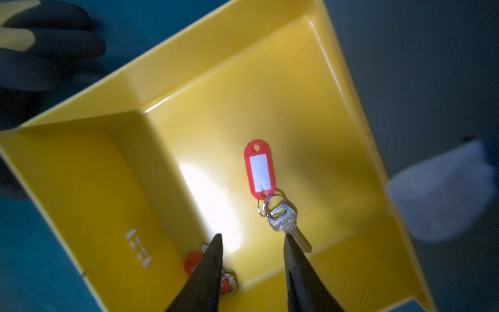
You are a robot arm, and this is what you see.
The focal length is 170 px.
Left of the end effector or right of it, where's the open drawer at (188, 67)? Reply in plain English. To grasp the open drawer at (188, 67), the jaws have to slide left.
How far ahead, along the approach direction, is the open drawer at (188, 67) from the gripper fingers, in centimetres? Reply in plain English. The gripper's remaining advance to be level with the open drawer at (188, 67) is 7.2 cm.
What's the tool-frame vertical offset between the gripper's line and the open drawer at (188, 67), in centimetres? Reply in plain English. The up/down offset of the open drawer at (188, 67) from the tool axis, in the tool frame, is 8.2 cm up.
